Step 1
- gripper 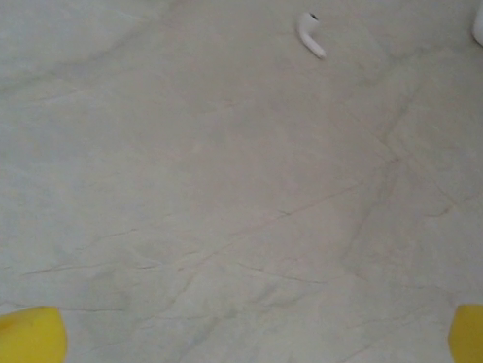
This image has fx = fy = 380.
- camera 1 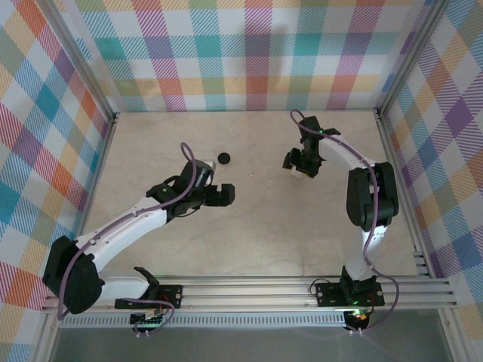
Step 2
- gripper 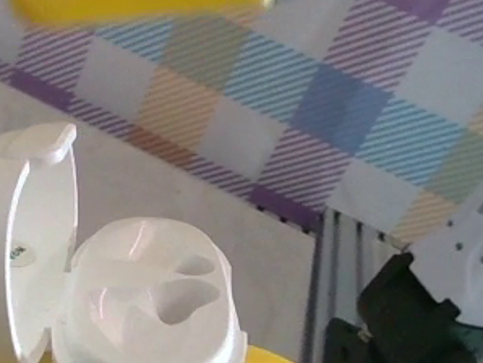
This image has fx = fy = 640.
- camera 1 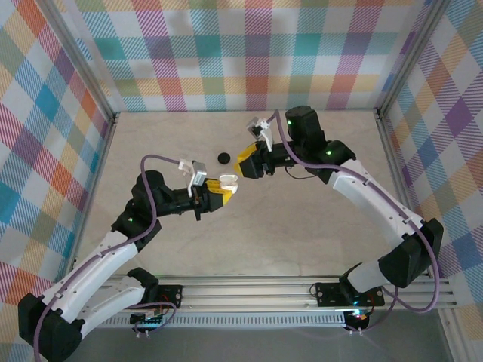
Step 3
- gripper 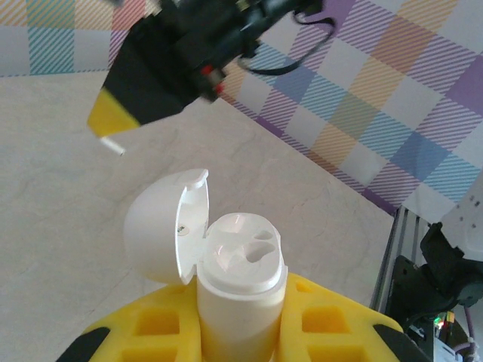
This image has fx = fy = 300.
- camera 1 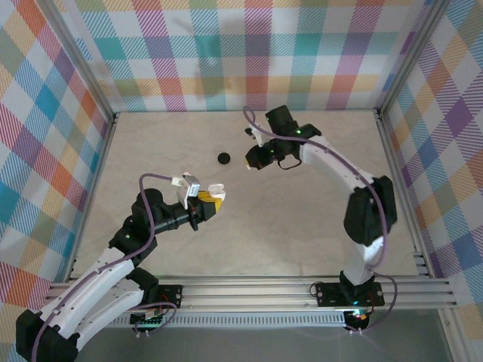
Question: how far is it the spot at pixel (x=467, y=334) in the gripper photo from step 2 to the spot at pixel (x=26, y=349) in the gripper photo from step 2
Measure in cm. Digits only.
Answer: 43.1

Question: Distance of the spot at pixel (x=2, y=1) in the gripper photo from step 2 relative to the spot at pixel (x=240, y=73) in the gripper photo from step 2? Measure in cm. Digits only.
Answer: 31.9

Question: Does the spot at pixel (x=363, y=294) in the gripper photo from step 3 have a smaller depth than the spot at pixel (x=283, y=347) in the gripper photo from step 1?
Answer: No.

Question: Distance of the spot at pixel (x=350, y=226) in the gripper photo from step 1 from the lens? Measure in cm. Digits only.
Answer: 25.7

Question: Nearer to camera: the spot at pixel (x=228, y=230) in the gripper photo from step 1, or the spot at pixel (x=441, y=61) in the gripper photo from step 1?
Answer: spot at pixel (x=228, y=230) in the gripper photo from step 1

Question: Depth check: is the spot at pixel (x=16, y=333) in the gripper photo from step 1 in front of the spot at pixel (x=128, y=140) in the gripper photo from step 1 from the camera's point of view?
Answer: Yes.

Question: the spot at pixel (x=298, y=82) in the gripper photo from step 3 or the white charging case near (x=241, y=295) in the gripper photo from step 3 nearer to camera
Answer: white charging case near (x=241, y=295) in the gripper photo from step 3

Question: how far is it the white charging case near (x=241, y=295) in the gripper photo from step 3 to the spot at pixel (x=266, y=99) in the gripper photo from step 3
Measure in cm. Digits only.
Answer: 80.8

